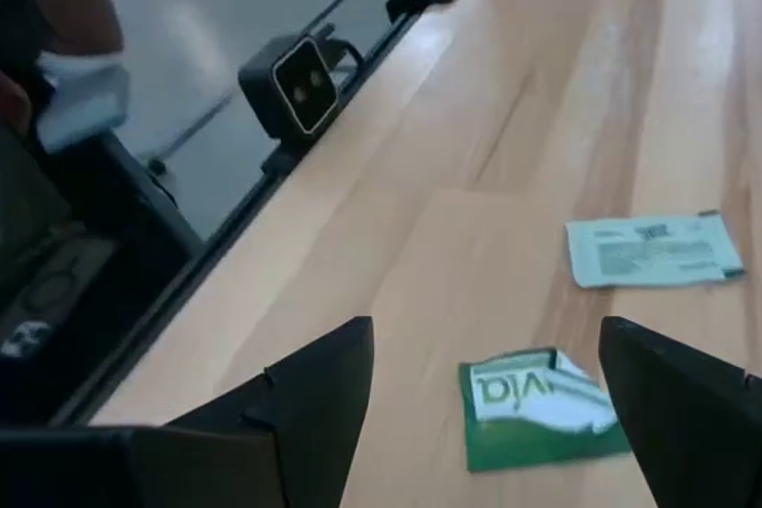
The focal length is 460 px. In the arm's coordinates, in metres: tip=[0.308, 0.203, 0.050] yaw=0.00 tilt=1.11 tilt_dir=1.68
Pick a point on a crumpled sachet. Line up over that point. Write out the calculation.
Crumpled sachet: pixel (542, 409)
Spot straight below the gripper: (508, 426)
Offset right in the picture ~ 0.012 m
Offset up in the picture ~ 0.004 m
Picture right, in the arm's axes = (cos(yaw), sin(yaw)) = (cos(0.00), sin(0.00)) = (1.000, 0.000)
Picture up, in the arm's axes = (-sin(yaw), cos(yaw)) = (0.000, 1.000)
Move = offset right * picture right + offset up * picture up = 0.012 * (1.000, 0.000) + 0.004 * (0.000, 1.000) = (0.012, 0.004) m
Goal = tip + move = (0.308, 0.203) + (0.012, 0.004) = (0.320, 0.207) m
Length of the move = sqrt(0.012**2 + 0.004**2) = 0.013 m
Lined up before the move (within 0.02 m)? 0.013 < 0.02, so yes
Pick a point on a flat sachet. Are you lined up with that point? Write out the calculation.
Flat sachet: pixel (652, 247)
Spot straight below the gripper: (508, 426)
Offset right in the picture ~ 0.065 m
Offset up in the picture ~ 0.067 m
Picture right, in the arm's axes = (cos(yaw), sin(yaw)) = (cos(0.00), sin(0.00)) = (1.000, 0.000)
Picture up, in the arm's axes = (-sin(yaw), cos(yaw)) = (0.000, 1.000)
Move = offset right * picture right + offset up * picture up = 0.065 * (1.000, 0.000) + 0.067 * (0.000, 1.000) = (0.065, 0.067) m
Goal = tip + move = (0.308, 0.203) + (0.065, 0.067) = (0.373, 0.270) m
Length of the move = sqrt(0.065**2 + 0.067**2) = 0.093 m
Lined up (within 0.02 m)? 0.093 >= 0.02, so no
